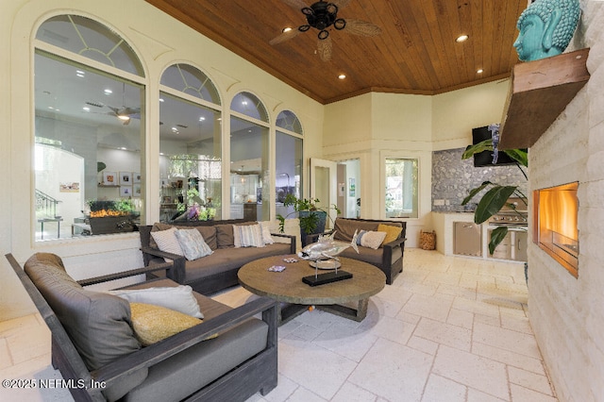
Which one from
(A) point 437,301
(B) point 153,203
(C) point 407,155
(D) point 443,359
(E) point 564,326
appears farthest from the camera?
(C) point 407,155

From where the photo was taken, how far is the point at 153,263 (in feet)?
10.4

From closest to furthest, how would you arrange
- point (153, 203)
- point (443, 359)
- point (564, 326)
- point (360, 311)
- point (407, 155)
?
point (564, 326) < point (443, 359) < point (360, 311) < point (153, 203) < point (407, 155)

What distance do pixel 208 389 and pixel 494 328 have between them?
2.55 meters

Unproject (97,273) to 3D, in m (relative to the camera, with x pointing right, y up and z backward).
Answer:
(-2.45, -0.87, -3.15)

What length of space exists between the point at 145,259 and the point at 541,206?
4.18 metres

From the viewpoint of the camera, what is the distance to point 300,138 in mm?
6457

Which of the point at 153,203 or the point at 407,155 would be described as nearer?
the point at 153,203

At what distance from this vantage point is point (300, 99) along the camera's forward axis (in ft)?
20.9

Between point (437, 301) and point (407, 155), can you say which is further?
point (407, 155)

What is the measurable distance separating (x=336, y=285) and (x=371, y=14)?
3.71 meters

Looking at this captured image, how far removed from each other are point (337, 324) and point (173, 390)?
1652 mm

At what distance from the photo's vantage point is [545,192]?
2.10 metres

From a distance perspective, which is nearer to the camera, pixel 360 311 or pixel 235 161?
pixel 360 311

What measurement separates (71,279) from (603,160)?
2503 millimetres

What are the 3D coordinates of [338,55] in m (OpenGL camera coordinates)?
(0.66, 2.66, -4.80)

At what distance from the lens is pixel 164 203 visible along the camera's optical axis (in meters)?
3.93

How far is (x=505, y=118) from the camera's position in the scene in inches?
63.9

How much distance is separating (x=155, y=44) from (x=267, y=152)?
262 centimetres

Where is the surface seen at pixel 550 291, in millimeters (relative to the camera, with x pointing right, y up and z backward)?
(1708, -619, -1806)

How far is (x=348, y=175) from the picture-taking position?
8758 millimetres

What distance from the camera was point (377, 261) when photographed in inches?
143

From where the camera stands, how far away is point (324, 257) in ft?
9.26
